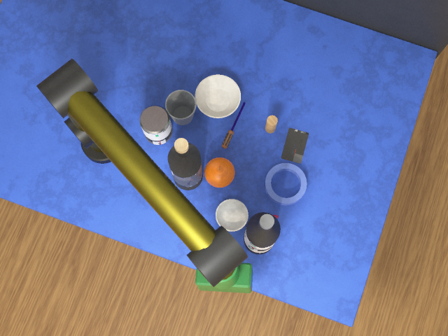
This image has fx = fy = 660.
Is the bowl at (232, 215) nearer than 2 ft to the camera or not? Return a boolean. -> False
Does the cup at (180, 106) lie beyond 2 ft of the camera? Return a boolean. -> True
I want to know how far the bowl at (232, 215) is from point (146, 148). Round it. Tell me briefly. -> Just about 1 ft.
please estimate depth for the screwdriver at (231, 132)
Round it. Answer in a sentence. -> That's 6 ft.
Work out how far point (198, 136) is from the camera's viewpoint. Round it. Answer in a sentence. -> It's roughly 6 ft from the lens.
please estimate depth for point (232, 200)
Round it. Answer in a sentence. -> That's 5 ft.
